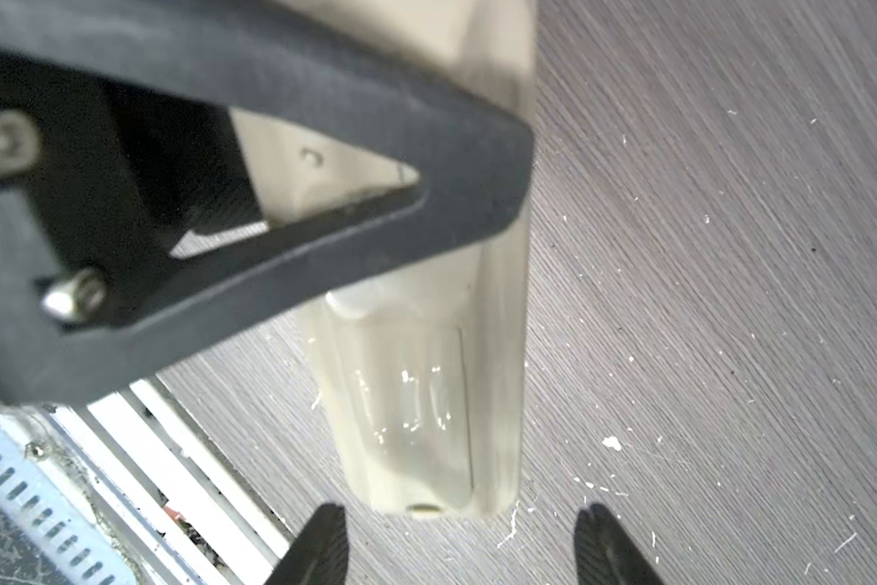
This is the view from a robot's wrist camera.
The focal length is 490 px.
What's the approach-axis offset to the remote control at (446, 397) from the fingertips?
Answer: 1.6 cm
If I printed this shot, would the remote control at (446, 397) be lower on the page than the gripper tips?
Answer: no
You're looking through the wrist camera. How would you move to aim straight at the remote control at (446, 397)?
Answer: 0.2 cm to the left, then 1.6 cm up
